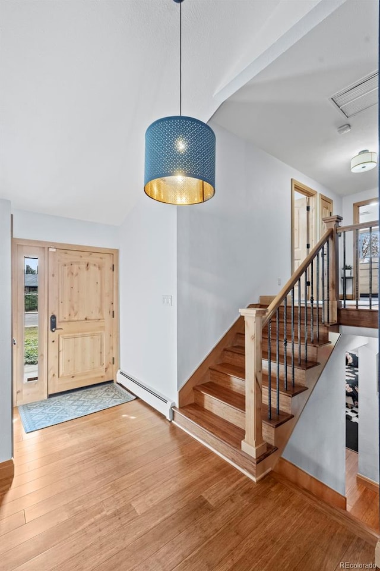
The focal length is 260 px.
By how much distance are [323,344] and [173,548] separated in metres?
2.02

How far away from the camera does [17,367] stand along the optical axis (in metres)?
3.19

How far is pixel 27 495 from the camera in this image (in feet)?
5.88

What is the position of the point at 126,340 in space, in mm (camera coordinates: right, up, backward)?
(-941, -810, -3846)

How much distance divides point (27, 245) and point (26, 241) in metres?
0.05

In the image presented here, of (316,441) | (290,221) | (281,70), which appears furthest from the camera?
(290,221)

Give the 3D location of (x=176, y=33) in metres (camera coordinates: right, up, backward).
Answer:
(-0.10, 1.83, -1.90)

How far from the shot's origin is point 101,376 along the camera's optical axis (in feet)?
12.7

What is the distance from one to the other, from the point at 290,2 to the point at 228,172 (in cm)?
151

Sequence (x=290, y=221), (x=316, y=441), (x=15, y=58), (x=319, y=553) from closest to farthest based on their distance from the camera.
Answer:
1. (x=319, y=553)
2. (x=15, y=58)
3. (x=316, y=441)
4. (x=290, y=221)

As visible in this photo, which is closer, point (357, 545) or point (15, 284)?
point (357, 545)

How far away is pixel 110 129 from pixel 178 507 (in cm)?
306

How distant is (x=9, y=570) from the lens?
51.3 inches

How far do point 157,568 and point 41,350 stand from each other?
2787mm

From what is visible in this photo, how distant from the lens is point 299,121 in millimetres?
3201

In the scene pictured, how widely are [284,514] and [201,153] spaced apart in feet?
7.32

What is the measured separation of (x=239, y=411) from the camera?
2352 mm

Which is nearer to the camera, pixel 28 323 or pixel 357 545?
pixel 357 545

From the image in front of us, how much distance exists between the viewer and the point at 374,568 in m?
1.30

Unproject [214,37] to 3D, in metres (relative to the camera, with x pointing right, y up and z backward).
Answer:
(0.19, 1.92, -2.02)

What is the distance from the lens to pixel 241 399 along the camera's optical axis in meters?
2.56

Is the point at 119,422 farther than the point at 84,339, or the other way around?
the point at 84,339

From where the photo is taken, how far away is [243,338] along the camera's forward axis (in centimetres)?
325
